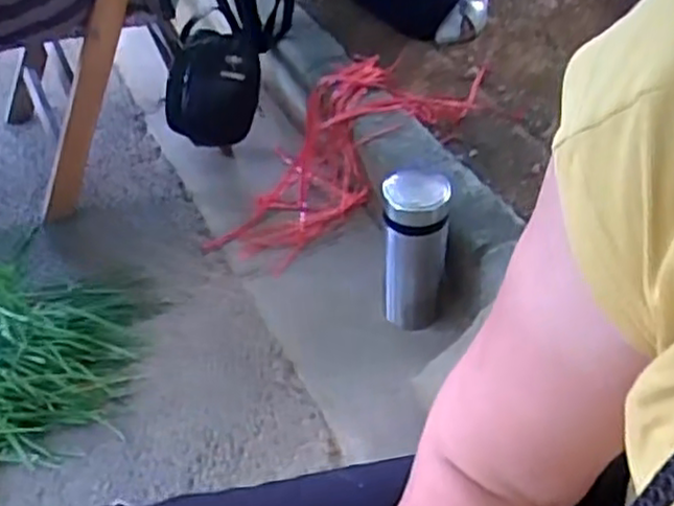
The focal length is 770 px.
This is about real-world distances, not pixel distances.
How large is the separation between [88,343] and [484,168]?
65.9 centimetres

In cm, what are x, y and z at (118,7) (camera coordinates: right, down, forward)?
(-32.8, -36.8, 114.4)

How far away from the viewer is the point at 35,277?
113.9cm

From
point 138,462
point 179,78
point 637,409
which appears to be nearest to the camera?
point 637,409

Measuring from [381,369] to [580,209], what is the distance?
0.790 m

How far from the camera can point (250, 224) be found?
1.211 meters

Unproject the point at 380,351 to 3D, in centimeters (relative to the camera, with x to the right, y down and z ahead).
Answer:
(6.1, 13.7, 106.1)

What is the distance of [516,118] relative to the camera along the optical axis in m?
1.272

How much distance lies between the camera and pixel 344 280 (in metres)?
1.137

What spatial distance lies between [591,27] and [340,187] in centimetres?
56.6

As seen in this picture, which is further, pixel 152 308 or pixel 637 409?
pixel 152 308

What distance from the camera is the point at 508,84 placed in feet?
4.363

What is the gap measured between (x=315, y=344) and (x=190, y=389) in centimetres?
18.1

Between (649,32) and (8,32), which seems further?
(8,32)

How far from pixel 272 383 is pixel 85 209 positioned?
0.497 metres

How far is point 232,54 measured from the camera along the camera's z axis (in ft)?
3.928

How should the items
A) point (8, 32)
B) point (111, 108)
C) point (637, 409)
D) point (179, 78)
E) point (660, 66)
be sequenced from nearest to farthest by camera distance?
point (660, 66)
point (637, 409)
point (8, 32)
point (179, 78)
point (111, 108)

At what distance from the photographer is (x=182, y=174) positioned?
1337 mm

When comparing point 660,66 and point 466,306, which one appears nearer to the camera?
point 660,66

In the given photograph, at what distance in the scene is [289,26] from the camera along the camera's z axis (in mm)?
1362

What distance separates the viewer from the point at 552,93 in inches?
51.31

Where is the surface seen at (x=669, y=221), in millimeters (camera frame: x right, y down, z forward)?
(105, -10, 245)
